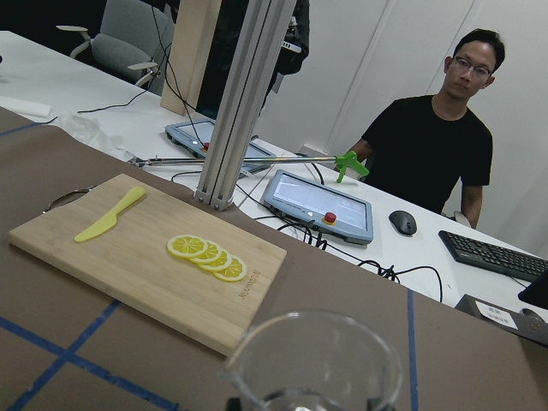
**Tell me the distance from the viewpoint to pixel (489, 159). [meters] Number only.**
1.658

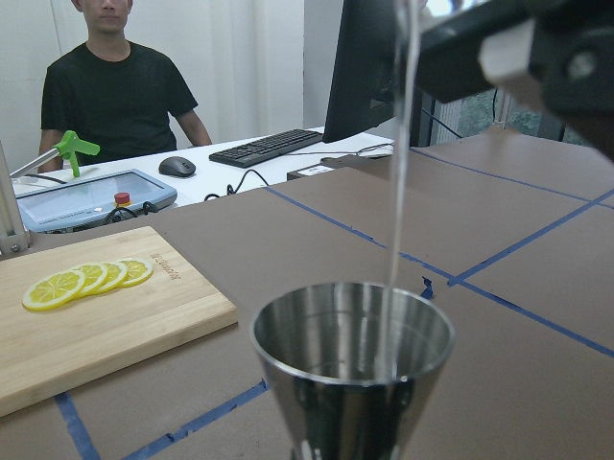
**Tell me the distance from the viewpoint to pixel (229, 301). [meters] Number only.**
0.441

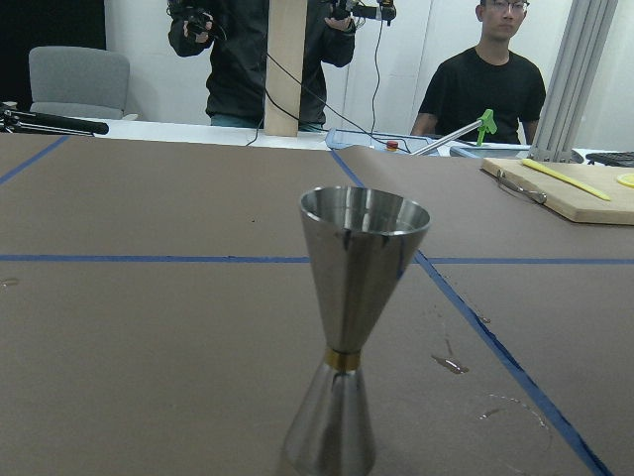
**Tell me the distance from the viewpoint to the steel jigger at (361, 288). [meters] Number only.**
0.157

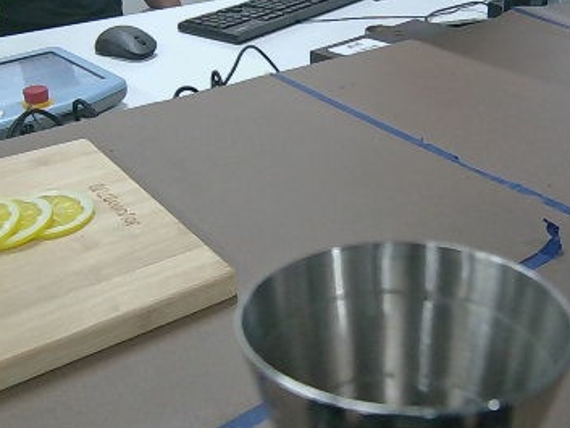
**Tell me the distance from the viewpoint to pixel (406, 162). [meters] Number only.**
0.601

